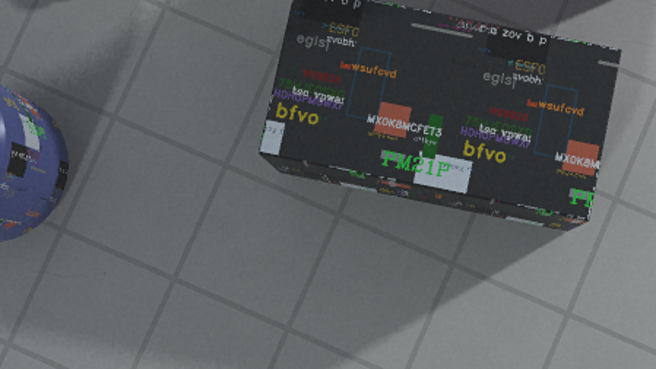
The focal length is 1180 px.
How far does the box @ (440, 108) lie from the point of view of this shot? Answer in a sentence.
In camera coordinates, the box @ (440, 108) has a depth of 17.0 in.
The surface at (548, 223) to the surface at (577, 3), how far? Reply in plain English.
Straight-line distance, the surface at (548, 223) to the surface at (577, 3): 3.9 in.
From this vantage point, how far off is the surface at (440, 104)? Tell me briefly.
The scene depth at the surface at (440, 104) is 17.0 in.
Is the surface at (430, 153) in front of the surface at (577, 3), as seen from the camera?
Yes.
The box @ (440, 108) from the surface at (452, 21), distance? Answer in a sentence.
The direct distance between the box @ (440, 108) and the surface at (452, 21) works out to 1.3 in.
